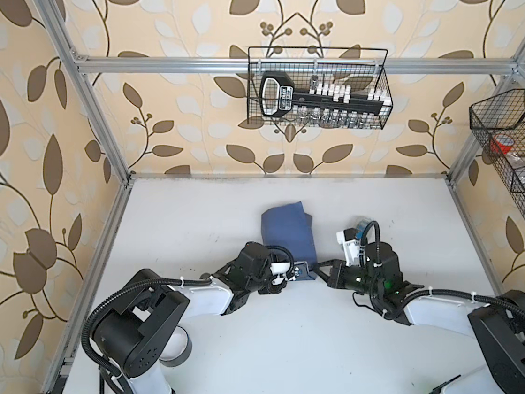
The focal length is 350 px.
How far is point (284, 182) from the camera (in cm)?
122.4
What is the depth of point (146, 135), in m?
1.132
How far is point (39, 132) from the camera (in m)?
0.833
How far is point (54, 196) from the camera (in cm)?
88.0
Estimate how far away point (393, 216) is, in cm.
111.6
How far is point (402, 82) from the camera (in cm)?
98.2
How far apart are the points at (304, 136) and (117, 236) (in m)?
0.679
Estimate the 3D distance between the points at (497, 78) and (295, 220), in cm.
69.0
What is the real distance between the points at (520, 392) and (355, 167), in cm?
87.6
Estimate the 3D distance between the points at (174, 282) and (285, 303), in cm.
45.1
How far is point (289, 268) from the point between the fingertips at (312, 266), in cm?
11.6
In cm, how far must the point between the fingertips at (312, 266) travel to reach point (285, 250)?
12.1
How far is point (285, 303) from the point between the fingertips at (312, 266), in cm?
13.1
